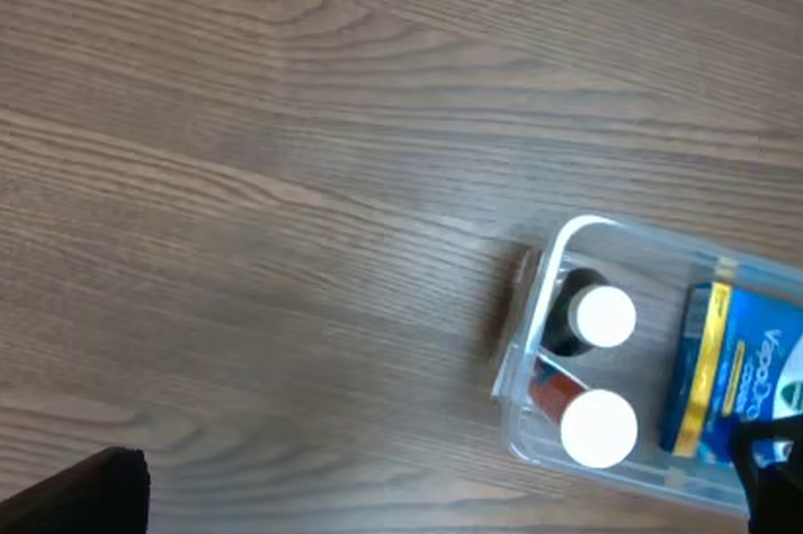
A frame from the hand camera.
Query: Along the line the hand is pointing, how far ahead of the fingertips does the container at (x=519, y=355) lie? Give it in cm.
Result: About 19.5 cm.
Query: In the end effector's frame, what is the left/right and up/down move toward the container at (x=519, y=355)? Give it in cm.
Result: It's 3.5 cm right and 11.1 cm down.
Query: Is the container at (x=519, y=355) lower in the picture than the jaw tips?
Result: No.
